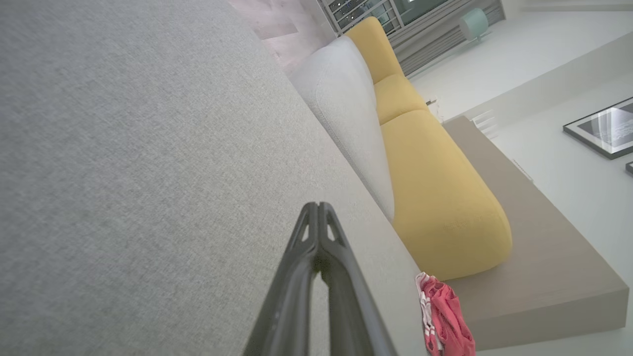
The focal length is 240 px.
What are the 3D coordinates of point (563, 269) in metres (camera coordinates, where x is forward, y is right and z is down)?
(0.750, 0.810, 0.268)

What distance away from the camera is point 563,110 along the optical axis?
1627 mm

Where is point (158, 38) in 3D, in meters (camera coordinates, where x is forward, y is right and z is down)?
(0.204, -0.138, -0.130)

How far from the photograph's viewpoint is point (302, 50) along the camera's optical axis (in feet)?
6.656

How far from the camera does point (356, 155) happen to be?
729 millimetres

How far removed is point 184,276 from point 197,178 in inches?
2.73

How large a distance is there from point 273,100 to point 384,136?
1365 millimetres

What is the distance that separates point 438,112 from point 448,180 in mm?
1449

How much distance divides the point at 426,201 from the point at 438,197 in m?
0.047

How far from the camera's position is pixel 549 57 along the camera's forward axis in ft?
5.731

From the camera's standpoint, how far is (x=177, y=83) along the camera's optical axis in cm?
20.0

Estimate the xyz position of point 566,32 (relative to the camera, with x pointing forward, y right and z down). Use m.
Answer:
(1.899, 2.128, -1.328)

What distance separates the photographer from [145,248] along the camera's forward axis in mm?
137

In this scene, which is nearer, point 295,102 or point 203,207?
point 203,207

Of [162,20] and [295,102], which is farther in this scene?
[295,102]

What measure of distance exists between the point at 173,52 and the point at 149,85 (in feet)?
0.191

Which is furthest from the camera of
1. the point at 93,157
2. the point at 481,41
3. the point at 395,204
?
the point at 481,41

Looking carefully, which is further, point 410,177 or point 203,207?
point 410,177

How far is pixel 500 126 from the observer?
1.858 meters

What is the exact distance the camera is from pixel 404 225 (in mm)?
895

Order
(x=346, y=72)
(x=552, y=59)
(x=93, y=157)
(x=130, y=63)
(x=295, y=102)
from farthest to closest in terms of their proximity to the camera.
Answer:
1. (x=552, y=59)
2. (x=346, y=72)
3. (x=295, y=102)
4. (x=130, y=63)
5. (x=93, y=157)

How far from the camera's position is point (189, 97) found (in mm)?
203

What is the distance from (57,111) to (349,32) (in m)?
3.039
